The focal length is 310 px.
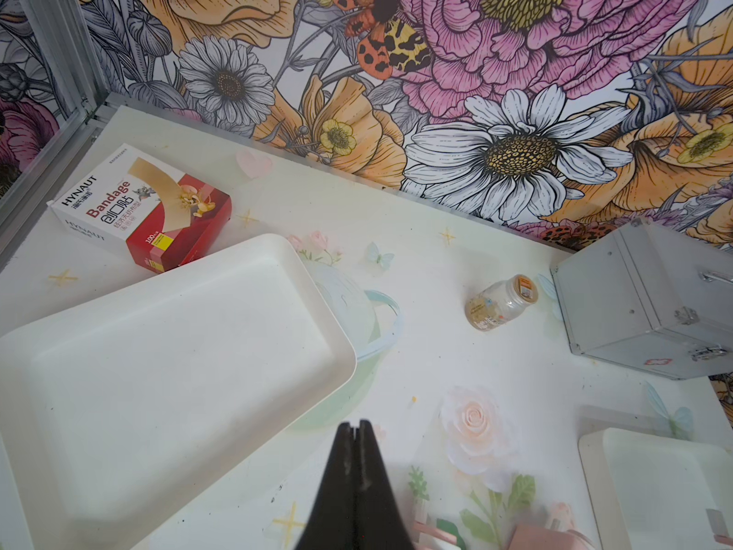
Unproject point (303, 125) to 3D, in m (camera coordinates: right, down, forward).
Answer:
(-0.102, -0.221, 0.480)

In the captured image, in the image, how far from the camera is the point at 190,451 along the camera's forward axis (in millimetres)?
284

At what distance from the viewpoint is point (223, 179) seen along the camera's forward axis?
1.402 ft

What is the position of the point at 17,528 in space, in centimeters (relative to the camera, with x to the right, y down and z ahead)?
(-26.3, 17.9, 22.8)

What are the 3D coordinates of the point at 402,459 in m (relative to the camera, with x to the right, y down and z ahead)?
(0.039, 0.194, 0.354)

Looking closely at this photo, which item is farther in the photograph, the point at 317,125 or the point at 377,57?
the point at 317,125

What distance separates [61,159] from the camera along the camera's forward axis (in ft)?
1.253

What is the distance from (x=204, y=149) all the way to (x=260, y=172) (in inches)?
3.26

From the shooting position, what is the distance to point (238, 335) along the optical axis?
1.121ft

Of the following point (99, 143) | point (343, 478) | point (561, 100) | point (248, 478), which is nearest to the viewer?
point (343, 478)

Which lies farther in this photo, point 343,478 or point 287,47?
point 287,47

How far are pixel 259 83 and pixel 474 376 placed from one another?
0.492m

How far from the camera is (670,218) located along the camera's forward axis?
0.595 m

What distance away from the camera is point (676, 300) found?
40.8cm

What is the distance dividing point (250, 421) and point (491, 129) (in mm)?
485

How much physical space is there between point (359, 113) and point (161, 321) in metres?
0.368

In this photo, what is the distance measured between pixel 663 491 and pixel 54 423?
748mm

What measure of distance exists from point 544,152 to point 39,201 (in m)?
0.679

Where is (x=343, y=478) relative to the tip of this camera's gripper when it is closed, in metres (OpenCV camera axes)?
(-0.003, -0.004, -0.024)

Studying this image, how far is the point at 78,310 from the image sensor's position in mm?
273

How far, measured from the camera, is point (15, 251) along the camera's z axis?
11.92 inches

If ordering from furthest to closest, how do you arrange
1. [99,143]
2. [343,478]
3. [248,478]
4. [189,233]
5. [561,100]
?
[561,100], [99,143], [189,233], [248,478], [343,478]

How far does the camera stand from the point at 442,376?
42.0cm

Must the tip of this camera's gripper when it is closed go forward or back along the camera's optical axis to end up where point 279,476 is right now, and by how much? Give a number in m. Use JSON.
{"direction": "forward", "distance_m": 0.208}

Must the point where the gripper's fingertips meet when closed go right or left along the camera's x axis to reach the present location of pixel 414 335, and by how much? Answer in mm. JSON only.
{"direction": "right", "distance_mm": 68}

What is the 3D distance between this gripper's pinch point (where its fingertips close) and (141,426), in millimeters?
285

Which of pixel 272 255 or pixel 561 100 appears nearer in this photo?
pixel 272 255
